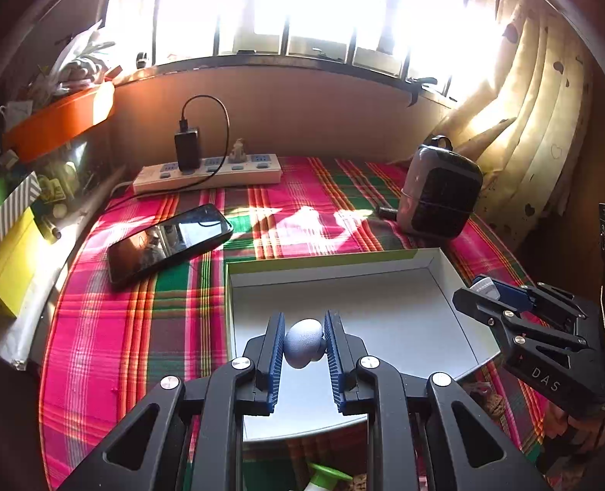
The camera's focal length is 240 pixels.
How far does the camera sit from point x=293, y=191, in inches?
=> 14.5 in
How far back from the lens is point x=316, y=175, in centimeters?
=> 42.3 cm
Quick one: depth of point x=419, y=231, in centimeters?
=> 30.5 cm
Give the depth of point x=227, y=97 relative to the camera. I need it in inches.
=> 15.7 in
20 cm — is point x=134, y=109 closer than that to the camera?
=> No
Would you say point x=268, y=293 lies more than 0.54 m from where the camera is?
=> No
